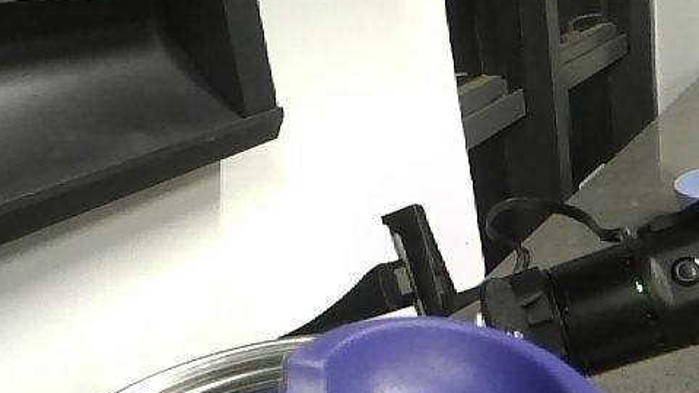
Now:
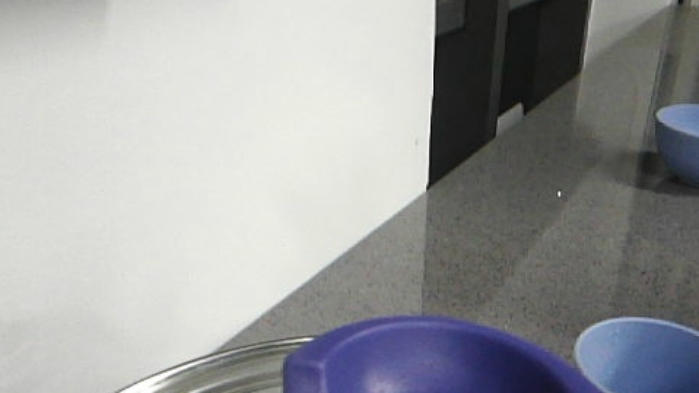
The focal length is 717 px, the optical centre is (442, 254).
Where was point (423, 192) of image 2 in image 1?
[482, 280]
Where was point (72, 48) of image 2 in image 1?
[203, 250]
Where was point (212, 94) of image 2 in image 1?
[295, 252]
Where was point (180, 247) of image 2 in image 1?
hidden
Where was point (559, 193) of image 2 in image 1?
hidden
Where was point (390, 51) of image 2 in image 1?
[429, 183]
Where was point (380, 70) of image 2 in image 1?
[423, 199]
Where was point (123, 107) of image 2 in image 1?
[238, 277]
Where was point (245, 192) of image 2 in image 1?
hidden
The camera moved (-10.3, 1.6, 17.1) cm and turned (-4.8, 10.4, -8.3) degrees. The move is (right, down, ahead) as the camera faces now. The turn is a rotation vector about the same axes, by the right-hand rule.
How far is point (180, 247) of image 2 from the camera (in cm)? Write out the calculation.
Match in image 1: hidden, so can't triangulate
Estimated depth ≈ 45.9 cm
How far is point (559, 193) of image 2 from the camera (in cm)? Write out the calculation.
Match in image 1: hidden, so can't triangulate
Estimated depth ≈ 81.7 cm
